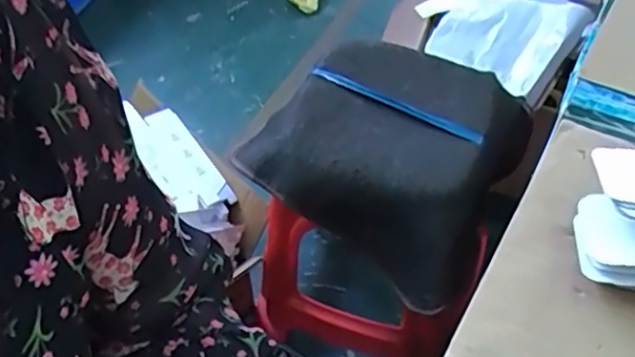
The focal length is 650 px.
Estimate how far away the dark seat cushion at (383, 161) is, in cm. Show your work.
Edge pixels: (247, 141), (448, 302)
True span ~ 37.7 cm
Span in the image = sqrt((448 - 247)**2 + (302 - 141)**2) = 258 px
Distance from the camera = focal length * true span / span in the image = 650 * 37.7 / 258 = 95.0 cm
